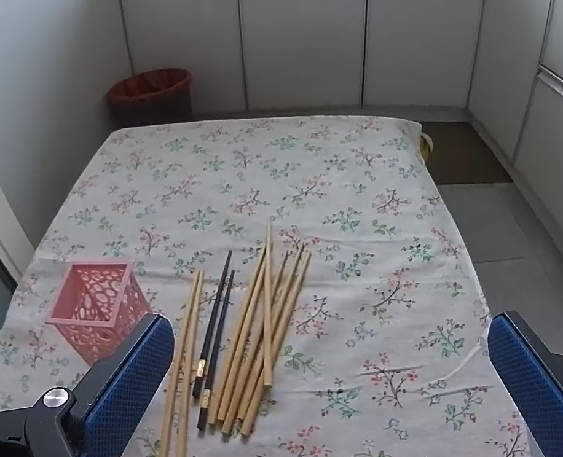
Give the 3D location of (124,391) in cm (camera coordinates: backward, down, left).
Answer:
(-8.3, 4.1, 4.0)

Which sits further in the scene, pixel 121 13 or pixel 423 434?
pixel 121 13

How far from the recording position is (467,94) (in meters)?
1.190

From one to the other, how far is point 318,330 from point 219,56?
3.385 ft

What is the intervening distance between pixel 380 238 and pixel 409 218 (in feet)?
0.183

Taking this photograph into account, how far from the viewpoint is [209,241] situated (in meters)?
0.493

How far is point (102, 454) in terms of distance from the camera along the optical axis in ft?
0.226

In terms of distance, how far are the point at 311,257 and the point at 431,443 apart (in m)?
0.259

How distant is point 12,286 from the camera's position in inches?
19.26

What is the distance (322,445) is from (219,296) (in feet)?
0.663

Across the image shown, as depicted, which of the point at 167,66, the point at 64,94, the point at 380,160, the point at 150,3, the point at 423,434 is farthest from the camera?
the point at 167,66

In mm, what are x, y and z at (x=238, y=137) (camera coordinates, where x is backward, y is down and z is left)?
(-675, -164, 81)

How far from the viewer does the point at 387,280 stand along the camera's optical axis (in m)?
0.422

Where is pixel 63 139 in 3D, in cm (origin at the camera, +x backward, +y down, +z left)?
(-80.6, -20.6, 54.4)

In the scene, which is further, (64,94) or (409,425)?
(64,94)

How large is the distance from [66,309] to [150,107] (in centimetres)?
76.9

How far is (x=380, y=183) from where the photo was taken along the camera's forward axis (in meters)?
0.553

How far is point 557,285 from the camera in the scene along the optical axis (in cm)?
72.7

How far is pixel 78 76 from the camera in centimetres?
84.6

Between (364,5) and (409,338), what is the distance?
1.036m

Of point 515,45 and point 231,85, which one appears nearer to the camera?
point 515,45

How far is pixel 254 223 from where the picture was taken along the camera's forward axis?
51.2cm

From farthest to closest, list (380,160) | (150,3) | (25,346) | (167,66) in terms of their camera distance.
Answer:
(167,66), (150,3), (380,160), (25,346)
